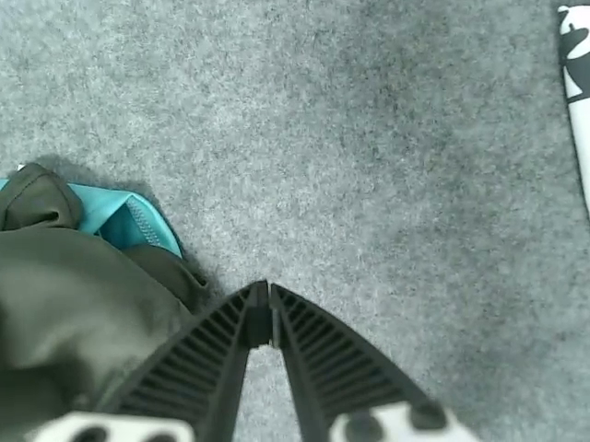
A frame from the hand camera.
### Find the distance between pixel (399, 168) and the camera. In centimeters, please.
21.7cm

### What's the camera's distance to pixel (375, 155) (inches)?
8.5in

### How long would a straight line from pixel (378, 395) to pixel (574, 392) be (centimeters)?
25.7cm

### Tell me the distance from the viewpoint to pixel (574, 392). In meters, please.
0.263m

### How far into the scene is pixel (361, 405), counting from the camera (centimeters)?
7.9cm

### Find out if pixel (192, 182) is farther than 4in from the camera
Yes

